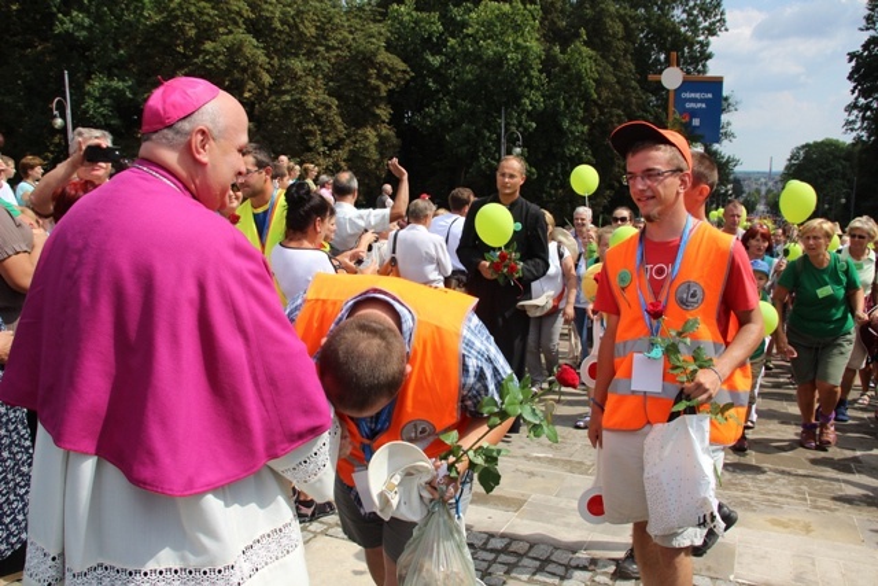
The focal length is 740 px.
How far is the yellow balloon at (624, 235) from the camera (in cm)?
582.0
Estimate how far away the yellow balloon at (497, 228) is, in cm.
558.6
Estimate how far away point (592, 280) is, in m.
5.555
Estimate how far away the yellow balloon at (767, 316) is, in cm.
535.2
